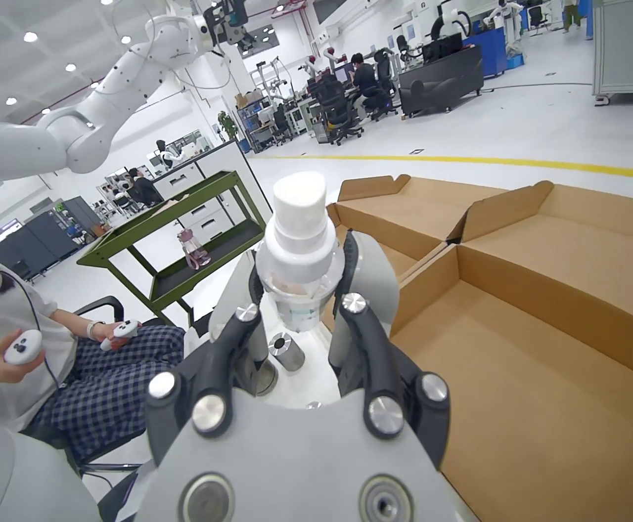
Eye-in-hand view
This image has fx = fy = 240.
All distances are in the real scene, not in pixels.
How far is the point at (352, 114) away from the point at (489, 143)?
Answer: 2.92 m
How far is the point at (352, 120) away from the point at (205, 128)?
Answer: 4.15 m
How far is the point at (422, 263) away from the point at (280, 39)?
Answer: 8.37 m
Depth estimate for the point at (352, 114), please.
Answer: 4.29 m
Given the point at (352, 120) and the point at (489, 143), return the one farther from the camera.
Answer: the point at (352, 120)
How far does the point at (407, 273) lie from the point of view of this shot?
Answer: 0.33 m
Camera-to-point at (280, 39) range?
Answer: 6.26 m
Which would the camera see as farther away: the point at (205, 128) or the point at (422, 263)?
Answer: the point at (205, 128)
